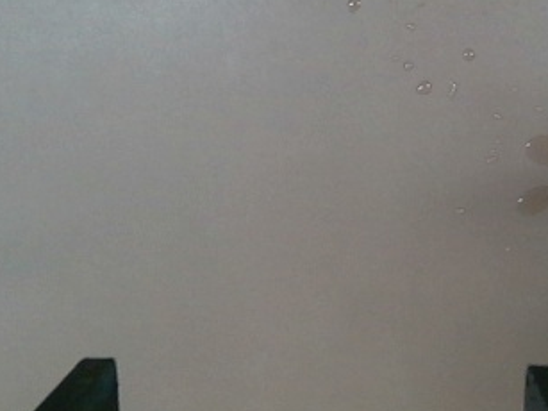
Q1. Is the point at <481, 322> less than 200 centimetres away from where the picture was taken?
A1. Yes

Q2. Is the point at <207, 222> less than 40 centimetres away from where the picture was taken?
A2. No

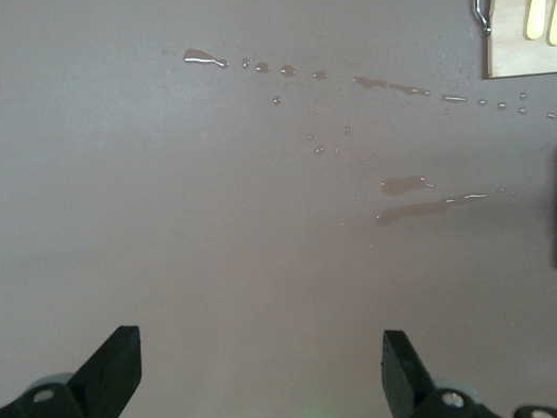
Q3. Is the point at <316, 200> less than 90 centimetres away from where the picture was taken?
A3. Yes

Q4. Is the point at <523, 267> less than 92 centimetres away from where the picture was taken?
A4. Yes

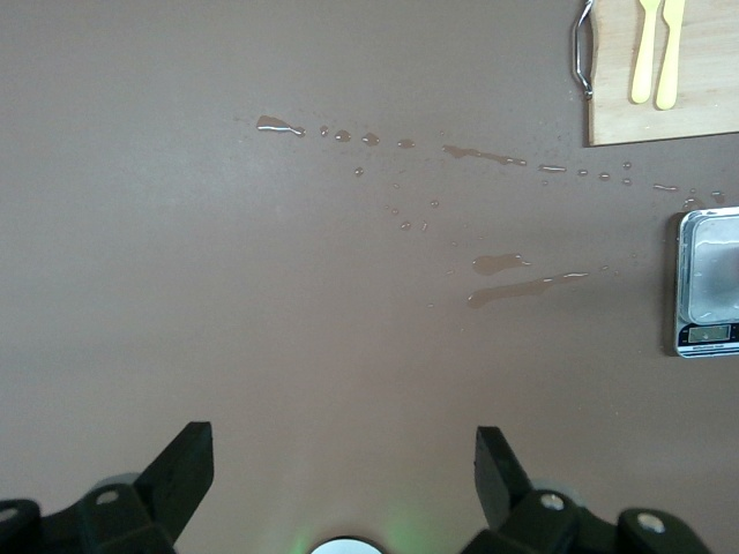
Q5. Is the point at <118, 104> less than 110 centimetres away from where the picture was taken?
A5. Yes

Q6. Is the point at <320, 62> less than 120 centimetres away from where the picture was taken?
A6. Yes

